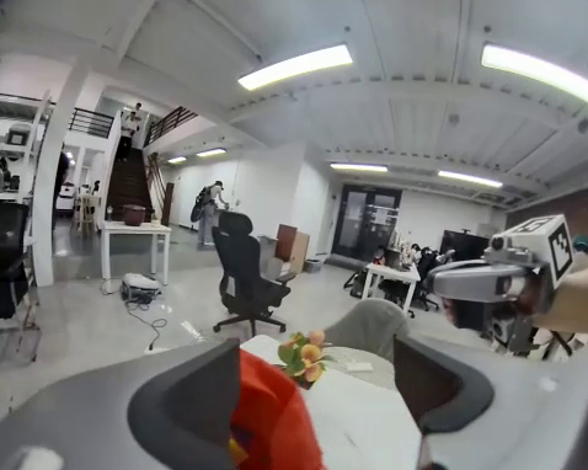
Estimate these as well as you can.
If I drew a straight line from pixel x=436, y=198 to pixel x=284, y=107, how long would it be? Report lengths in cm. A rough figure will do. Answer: Approximately 413 cm
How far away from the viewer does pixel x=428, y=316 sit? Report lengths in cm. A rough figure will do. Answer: Approximately 243 cm
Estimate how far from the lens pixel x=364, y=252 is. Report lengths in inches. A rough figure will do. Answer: Approximately 194 in
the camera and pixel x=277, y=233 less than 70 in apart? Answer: No
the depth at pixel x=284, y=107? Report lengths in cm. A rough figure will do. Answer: Approximately 246 cm
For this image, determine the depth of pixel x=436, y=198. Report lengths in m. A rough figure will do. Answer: Approximately 3.91 m
